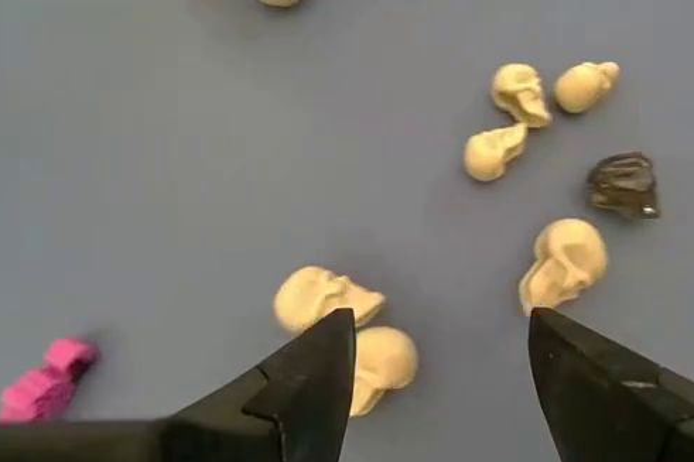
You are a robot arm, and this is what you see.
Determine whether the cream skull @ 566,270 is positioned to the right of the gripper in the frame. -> yes
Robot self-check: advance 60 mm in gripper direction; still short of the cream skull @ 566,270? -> no
